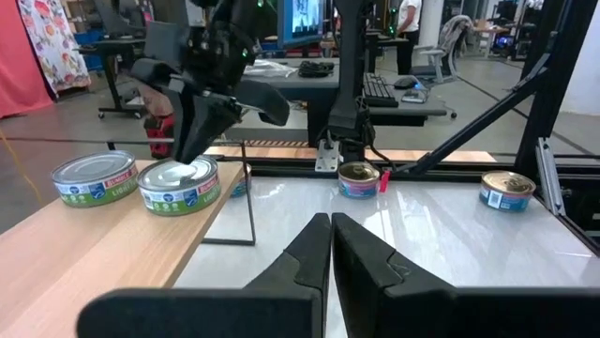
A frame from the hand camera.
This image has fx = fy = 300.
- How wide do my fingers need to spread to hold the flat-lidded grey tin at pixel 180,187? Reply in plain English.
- I'd put it at 0.079 metres.
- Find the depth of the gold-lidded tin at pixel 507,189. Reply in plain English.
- I'd say 0.552 metres.
